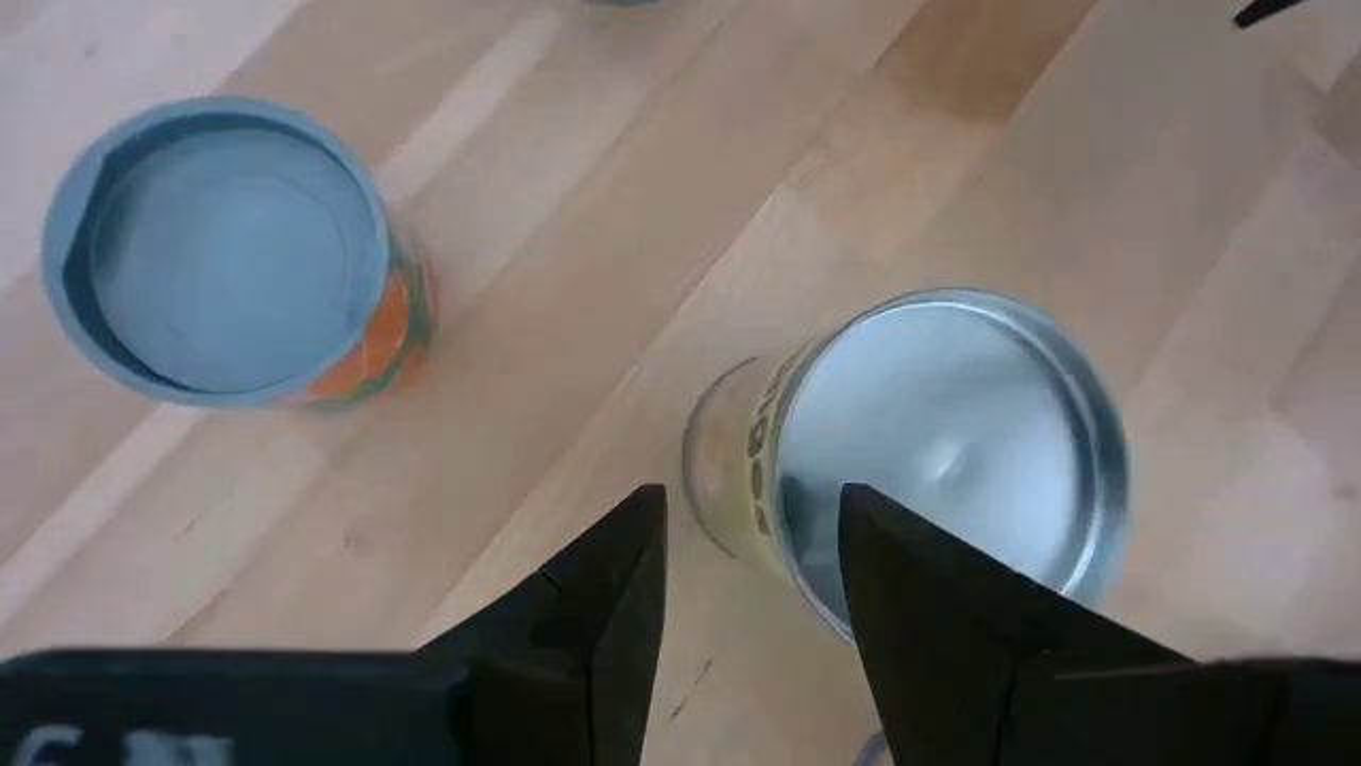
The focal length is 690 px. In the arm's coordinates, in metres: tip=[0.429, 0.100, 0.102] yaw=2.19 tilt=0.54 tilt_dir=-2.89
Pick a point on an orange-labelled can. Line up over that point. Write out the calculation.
Orange-labelled can: at (224, 256)
Spot straight below the gripper: (651, 505)
Gap right in the image ≈ -0.100 m
Gap up in the image ≈ 0.051 m
Image right, in the arm's axes = (cos(yaw), sin(yaw)) = (cos(2.19), sin(2.19)) = (-0.580, 0.814)
Image up, in the arm's axes = (-sin(yaw), cos(yaw)) = (-0.814, -0.580)
Move = gap right × image right + gap up × image up = -0.100 × (-0.580, 0.814) + 0.051 × (-0.814, -0.580) = (0.016, -0.111) m
Goal = tip + move = (0.429, 0.100) + (0.016, -0.111) = (0.445, -0.011) m
Length of the move = √(0.016² + (-0.111)²) = 0.112 m
Lined up before the move (within 0.02 m)? 0.112 ≥ 0.02, so no
